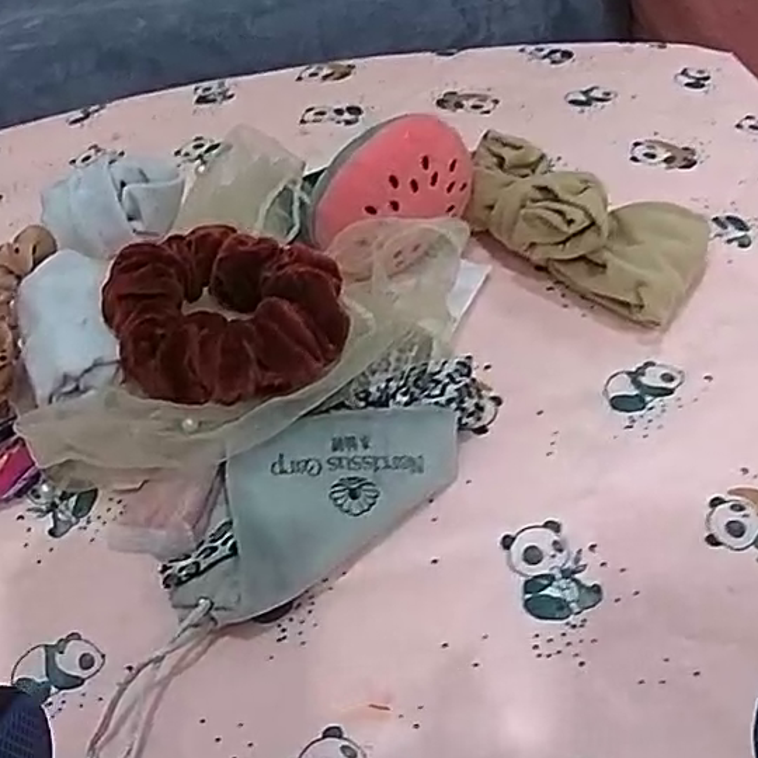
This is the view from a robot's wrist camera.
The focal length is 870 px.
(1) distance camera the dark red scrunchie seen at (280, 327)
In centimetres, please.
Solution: 27.0 cm
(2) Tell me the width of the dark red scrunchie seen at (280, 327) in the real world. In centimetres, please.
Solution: 7.6 cm
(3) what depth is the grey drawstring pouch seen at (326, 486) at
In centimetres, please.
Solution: 26.6 cm
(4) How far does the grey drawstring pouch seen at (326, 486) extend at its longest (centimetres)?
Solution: 10.8 cm
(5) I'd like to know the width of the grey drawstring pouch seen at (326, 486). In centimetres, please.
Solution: 4.5 cm
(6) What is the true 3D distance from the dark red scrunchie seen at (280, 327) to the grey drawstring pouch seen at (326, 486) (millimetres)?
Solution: 52 mm
